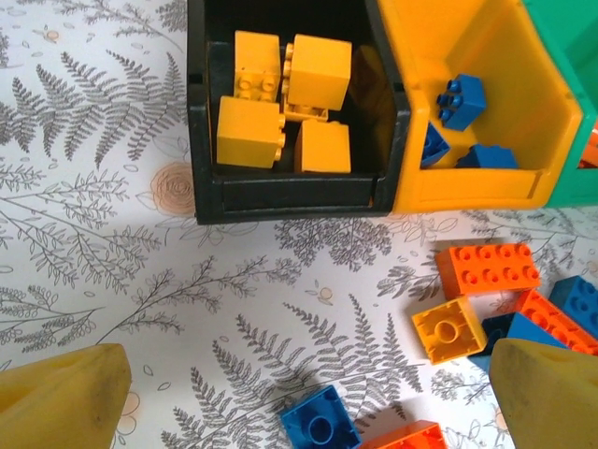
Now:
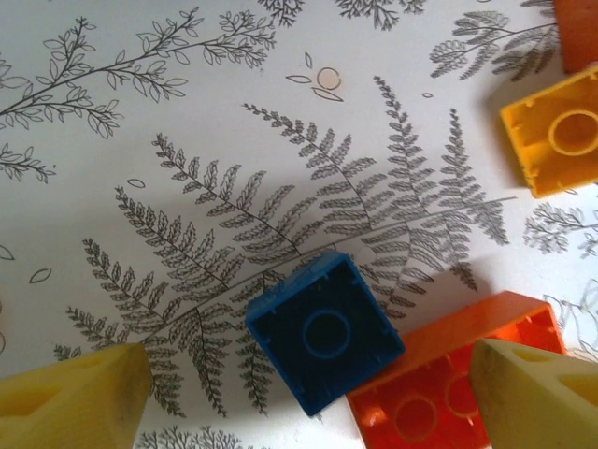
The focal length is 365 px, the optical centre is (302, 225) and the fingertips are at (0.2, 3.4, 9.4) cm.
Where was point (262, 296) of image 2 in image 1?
[284, 409]
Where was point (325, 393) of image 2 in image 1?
out of view
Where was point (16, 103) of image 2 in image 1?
[173, 292]
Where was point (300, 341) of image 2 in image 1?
[307, 432]
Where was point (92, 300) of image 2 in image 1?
[188, 404]
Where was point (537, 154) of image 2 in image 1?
[431, 341]
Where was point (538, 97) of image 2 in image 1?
[432, 310]
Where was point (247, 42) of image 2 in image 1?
[287, 272]
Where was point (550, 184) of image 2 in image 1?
[439, 357]
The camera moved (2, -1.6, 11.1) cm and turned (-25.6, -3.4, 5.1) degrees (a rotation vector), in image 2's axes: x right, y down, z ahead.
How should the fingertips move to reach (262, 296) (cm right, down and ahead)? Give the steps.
Same point in image 1: (284, 409)
Lens distortion: small
Corrected for the turn = (284, 409) rotated by (25.6, 3.4, -5.1) degrees = (315, 232)
Parallax in y = 232 - 296 = -64 px
Pixels from centre = 232 - 225 = 7 px
Depth = (focal length * move down - pixels from centre * move ahead) / parallax = (365 * (-1.6) - 7 * 11.1) / (-64) = (-584 - 77.7) / (-64) = -661.7 / (-64) = 10.3 cm
Right of the camera = (x - centre x) * depth / focal length = (262 - 302) * 10.3 / 365 = -1.1 cm
Down from the camera = (y - centre y) * depth / focal length = (296 - 225) * 10.3 / 365 = 2.0 cm
From the fingertips = (right, down, depth) - fingertips = (-1.1, 2.0, 10.3) - (0.2, 3.4, 9.4) = (-1.3, -1.4, 0.9) cm
Is that point where the fingertips would close? maybe
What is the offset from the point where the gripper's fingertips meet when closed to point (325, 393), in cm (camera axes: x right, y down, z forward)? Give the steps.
Same point in image 1: out of view, so can't triangulate
Estimated depth ~ 9.6 cm
Right of the camera = (x - centre x) * depth / focal length = (325 - 302) * 9.6 / 365 = 0.6 cm
Down from the camera = (y - centre y) * depth / focal length = (393 - 225) * 9.6 / 365 = 4.4 cm
From the fingertips = (right, down, depth) - fingertips = (0.6, 4.4, 9.6) - (0.2, 3.4, 9.4) = (0.4, 1.0, 0.2) cm
Is that point where the fingertips would close? maybe
